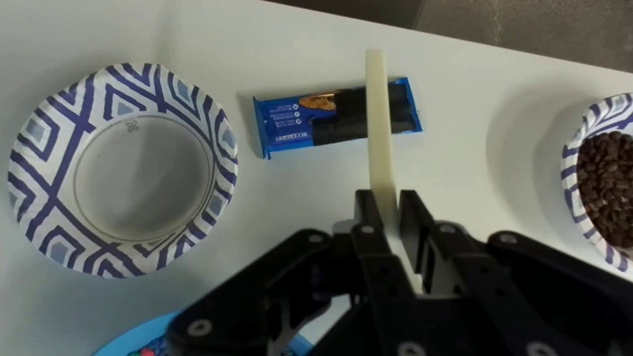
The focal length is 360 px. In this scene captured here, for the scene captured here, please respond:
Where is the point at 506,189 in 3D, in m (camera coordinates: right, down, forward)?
(0.157, 0.008, 0.305)

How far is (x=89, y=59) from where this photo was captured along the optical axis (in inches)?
11.76

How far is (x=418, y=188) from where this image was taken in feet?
0.979

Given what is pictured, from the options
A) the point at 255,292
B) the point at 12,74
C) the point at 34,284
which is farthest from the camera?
the point at 12,74

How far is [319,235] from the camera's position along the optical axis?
12.2 cm

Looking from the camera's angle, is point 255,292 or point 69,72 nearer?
point 255,292

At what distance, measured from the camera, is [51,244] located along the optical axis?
23.3 cm

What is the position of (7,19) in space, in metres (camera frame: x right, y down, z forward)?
(-0.257, -0.133, 0.300)

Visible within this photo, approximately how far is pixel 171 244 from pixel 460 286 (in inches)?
7.77

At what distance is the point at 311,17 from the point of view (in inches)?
12.73

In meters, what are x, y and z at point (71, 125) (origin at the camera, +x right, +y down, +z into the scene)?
(-0.182, -0.039, 0.266)

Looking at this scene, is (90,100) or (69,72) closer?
(90,100)

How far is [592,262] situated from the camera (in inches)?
11.73

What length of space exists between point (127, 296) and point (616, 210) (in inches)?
15.46

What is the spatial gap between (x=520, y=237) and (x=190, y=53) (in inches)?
11.23

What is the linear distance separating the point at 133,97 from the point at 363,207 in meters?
0.218

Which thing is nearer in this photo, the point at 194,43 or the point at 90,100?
the point at 90,100

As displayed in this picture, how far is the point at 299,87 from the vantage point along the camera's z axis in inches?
12.16

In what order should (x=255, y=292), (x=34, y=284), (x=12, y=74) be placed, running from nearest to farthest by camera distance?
(x=255, y=292) < (x=34, y=284) < (x=12, y=74)

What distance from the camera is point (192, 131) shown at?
0.288 metres

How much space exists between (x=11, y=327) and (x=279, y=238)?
194mm

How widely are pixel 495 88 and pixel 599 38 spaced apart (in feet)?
4.092

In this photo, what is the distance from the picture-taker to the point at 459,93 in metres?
0.319
